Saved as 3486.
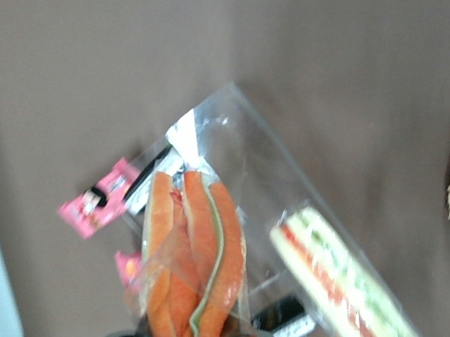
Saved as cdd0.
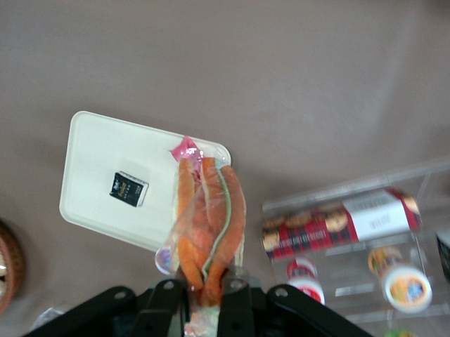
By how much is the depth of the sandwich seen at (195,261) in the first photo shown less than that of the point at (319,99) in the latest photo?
364 mm.
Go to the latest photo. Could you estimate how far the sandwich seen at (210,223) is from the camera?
143 mm.
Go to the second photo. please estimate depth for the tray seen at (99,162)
619 mm.
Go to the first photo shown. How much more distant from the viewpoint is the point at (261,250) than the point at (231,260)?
370 mm.
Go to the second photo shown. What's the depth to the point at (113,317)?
97 mm.
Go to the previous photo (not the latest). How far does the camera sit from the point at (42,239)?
542 mm.
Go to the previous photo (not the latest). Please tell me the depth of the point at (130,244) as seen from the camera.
533 mm.
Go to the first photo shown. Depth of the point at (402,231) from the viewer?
497 mm.
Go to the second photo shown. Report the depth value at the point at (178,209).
153 mm.
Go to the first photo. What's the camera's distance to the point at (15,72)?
487 mm.
